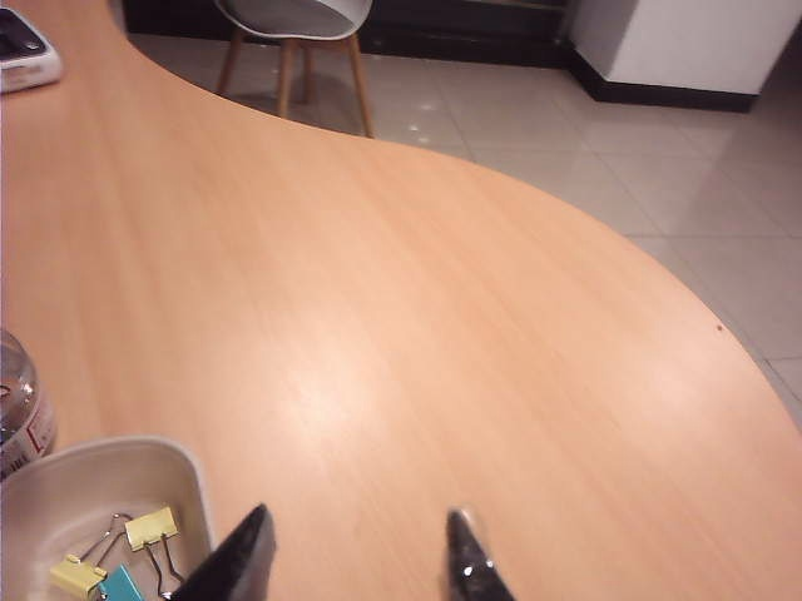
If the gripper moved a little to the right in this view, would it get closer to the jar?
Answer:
No
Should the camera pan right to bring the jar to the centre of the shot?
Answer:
No
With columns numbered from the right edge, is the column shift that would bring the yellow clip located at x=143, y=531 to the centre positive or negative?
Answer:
Negative
